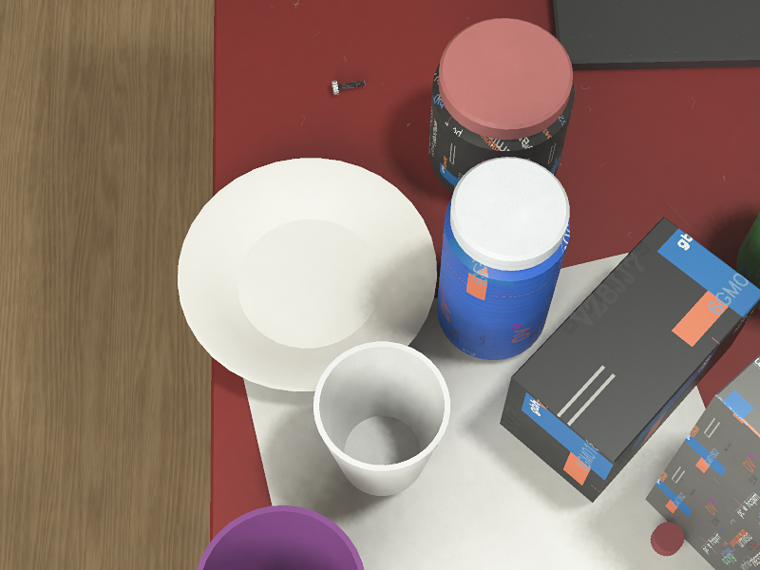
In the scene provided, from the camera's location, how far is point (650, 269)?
704 millimetres

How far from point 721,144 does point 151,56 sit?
1.094 m

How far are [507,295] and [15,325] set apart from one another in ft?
3.445

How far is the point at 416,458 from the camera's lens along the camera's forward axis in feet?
2.137

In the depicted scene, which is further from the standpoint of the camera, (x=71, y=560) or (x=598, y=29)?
(x=71, y=560)

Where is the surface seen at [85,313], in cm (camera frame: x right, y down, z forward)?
(-36.9, 3.5, 159.2)

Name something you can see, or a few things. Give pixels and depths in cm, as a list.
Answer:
- jar (500, 99): 73.2 cm
- plate (304, 270): 78.6 cm

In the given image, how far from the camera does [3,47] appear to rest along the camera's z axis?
176.4 centimetres

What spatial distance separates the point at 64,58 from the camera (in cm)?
175.6

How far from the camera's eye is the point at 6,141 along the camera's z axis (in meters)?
1.700

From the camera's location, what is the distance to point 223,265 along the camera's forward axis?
782 mm

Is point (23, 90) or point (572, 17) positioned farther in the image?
point (23, 90)

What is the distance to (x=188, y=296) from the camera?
76.1 centimetres

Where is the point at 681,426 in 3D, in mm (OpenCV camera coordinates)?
(177, 83, 746)

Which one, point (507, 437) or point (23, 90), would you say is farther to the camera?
point (23, 90)

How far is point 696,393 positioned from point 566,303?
94 millimetres

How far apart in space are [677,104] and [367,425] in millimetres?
303

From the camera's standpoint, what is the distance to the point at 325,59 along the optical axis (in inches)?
33.85
